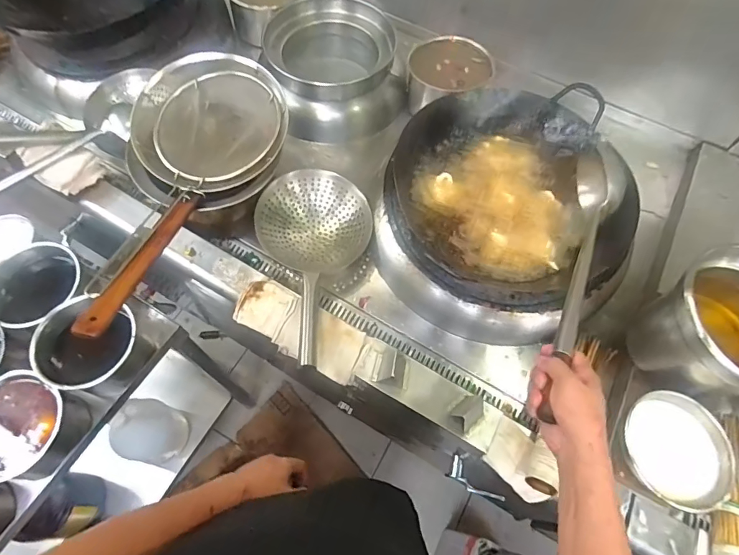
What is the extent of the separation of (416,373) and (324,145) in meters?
0.641

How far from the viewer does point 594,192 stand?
0.822 metres

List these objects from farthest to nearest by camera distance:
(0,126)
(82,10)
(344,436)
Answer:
1. (344,436)
2. (82,10)
3. (0,126)

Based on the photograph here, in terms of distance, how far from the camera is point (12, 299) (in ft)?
2.536

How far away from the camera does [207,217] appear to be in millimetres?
849

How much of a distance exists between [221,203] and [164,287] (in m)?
1.019

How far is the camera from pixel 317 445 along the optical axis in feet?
4.866

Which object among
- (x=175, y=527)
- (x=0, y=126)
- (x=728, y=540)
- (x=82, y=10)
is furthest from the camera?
(x=82, y=10)

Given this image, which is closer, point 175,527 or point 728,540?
point 175,527

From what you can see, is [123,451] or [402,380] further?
[123,451]

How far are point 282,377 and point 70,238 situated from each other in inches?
30.79

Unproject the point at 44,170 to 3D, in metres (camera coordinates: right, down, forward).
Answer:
(-0.682, -0.224, 0.885)

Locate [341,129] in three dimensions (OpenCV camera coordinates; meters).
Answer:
(-0.073, -0.374, 1.102)

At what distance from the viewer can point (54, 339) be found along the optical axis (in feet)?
2.340

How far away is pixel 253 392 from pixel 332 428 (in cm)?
32.0

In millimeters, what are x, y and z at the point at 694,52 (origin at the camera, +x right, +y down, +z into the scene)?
(772, -537, 1064)

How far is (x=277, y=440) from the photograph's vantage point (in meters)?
1.490

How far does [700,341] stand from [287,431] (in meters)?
1.219

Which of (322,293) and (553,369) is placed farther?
(322,293)

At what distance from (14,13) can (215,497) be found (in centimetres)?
117.2

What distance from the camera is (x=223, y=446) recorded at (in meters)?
1.465

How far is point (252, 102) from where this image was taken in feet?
2.888

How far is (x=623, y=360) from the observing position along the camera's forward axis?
86.1 centimetres
